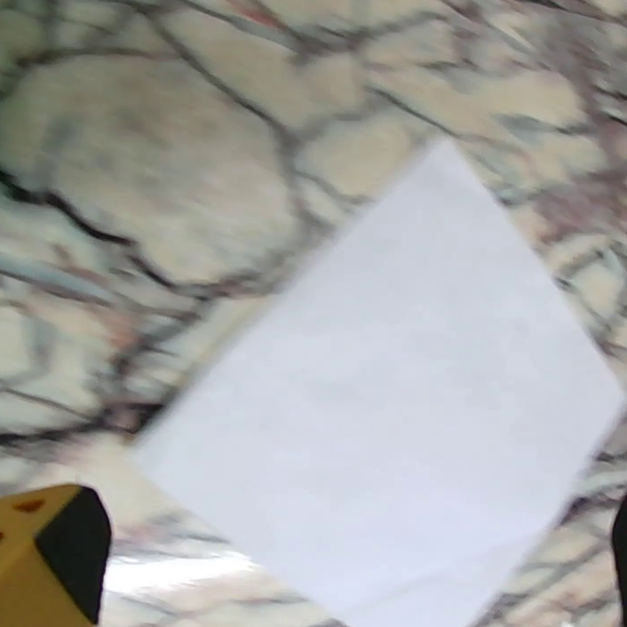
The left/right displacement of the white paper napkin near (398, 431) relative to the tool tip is 26 millimeters to the right.
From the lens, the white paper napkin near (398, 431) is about 257 millimeters away.
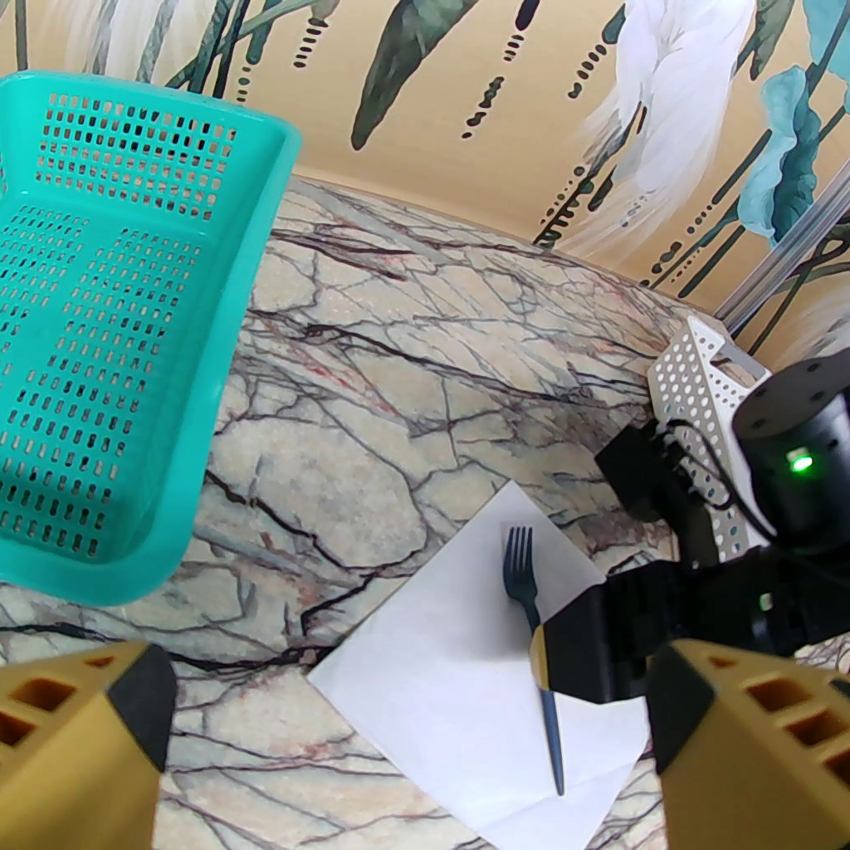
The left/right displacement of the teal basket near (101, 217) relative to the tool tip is 223 millimeters to the left.
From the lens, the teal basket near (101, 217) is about 360 millimeters away.
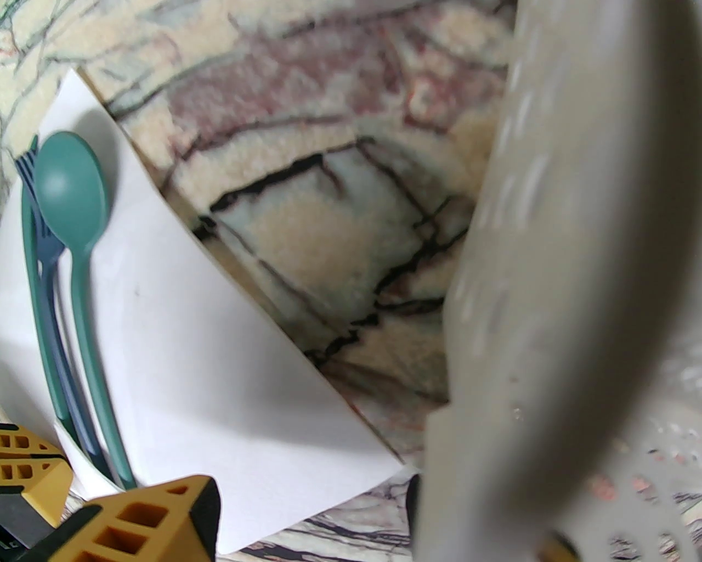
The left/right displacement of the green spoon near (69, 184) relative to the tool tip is 87 millimeters to the left.
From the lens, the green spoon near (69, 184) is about 100 millimeters away.
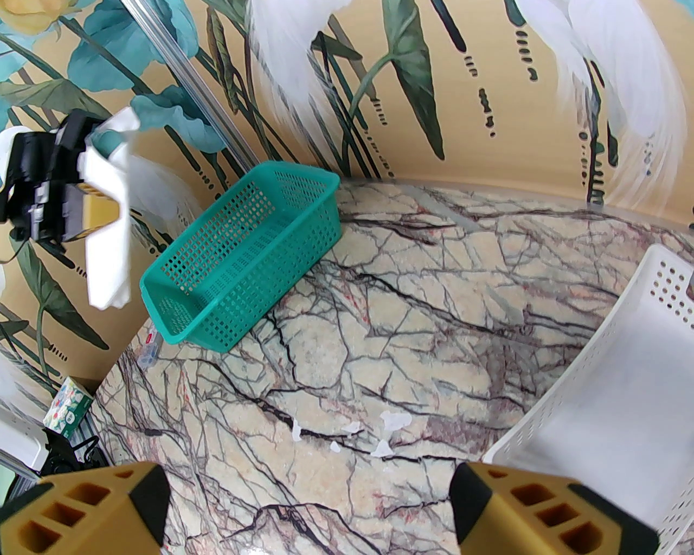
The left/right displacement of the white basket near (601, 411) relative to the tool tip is 280 millimeters to the right.
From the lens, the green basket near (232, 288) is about 479 millimeters away.
